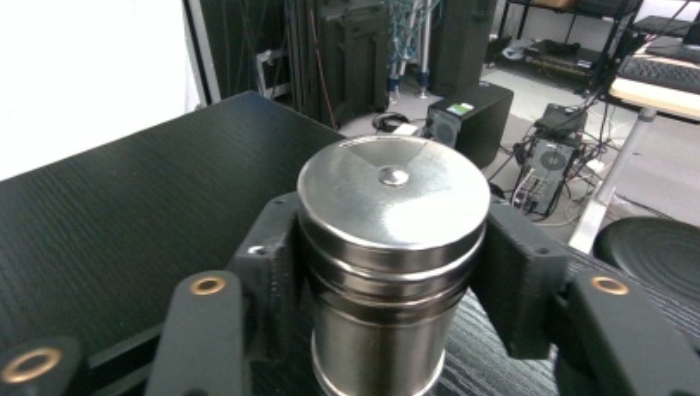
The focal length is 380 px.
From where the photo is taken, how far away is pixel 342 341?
8.0 cm

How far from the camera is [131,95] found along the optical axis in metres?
1.49

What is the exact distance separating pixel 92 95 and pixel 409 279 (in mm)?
1722

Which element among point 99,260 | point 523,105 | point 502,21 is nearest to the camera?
point 99,260

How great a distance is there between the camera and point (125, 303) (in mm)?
147

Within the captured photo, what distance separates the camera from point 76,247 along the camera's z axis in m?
0.17

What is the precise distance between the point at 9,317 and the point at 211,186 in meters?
0.10

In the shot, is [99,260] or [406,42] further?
[406,42]

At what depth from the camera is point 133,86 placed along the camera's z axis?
1488 millimetres

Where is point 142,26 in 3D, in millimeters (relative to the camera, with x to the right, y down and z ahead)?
(-789, -652, 1413)

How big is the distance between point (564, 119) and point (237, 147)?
4.733 feet

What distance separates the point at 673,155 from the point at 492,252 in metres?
2.33

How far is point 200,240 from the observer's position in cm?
17.4

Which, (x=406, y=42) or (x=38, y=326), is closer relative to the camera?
(x=38, y=326)

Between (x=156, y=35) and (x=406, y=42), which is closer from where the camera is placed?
(x=156, y=35)

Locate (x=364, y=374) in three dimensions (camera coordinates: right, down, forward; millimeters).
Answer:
(3, 40, 84)

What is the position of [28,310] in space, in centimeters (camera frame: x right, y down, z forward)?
(-12.5, 4.4, 14.4)

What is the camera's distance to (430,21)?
2.12 metres

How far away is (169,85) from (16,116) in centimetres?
52.5

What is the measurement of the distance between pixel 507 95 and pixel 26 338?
1.72 m

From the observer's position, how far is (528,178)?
1.46 m

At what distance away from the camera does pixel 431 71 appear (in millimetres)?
2322

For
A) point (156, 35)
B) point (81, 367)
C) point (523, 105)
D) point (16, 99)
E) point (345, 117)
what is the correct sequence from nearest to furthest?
point (81, 367) → point (16, 99) → point (156, 35) → point (345, 117) → point (523, 105)
